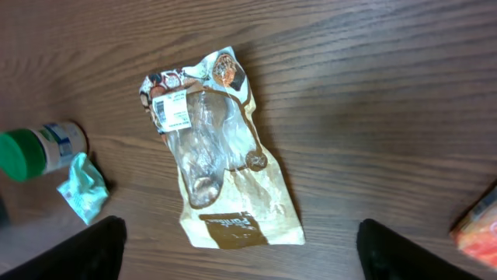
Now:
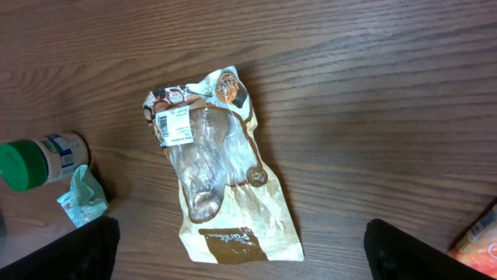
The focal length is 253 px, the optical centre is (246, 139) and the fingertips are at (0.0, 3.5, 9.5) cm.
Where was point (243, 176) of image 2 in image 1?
[242, 161]
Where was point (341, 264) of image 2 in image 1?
[342, 246]
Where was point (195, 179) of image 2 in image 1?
[194, 164]
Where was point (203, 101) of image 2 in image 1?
[200, 84]
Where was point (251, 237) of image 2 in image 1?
[252, 221]
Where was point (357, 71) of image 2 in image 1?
[358, 49]
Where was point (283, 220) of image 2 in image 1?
[283, 204]
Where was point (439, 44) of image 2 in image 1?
[444, 18]
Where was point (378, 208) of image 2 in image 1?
[379, 191]
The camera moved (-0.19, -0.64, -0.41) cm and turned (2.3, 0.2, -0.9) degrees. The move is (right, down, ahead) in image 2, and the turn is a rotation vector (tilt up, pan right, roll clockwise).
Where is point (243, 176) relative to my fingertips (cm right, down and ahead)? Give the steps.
Match in image 1: (242, 161)
Lens distortion: small
Corrected for the turn = (242, 161) rotated by (-2.3, -0.2, 0.9) degrees = (241, 171)
Parallax in y = 171 - 176 = -5 px, too small to triangulate
Depth by eye ~ 26.4 cm
Right of the camera = (x - centre x) * depth / focal length = (243 - 246) * 26.4 / 253 = -0.3 cm
Down from the camera = (y - centre y) * depth / focal length = (176 - 139) * 26.4 / 253 = 3.9 cm
Offset = (right, down, depth) - fingertips = (-0.3, 3.9, 26.4) - (0.0, 3.5, 9.5) = (-0.3, 0.4, 16.9) cm
Is that point where the fingertips would close? no
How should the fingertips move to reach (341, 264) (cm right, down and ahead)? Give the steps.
Match in image 1: (342, 246)
Lens distortion: small
Corrected for the turn = (342, 246) rotated by (-2.3, -0.2, 0.9) degrees = (341, 260)
Parallax in y = 260 - 264 = -4 px, too small to triangulate
Depth by eye ~ 26.6 cm
Right of the camera ~ 10.1 cm
Down from the camera ~ 13.3 cm
Offset = (right, down, depth) - fingertips = (10.1, 13.3, 26.6) - (0.0, 3.5, 9.5) = (10.1, 9.8, 17.1) cm
Is that point where the fingertips would close? no
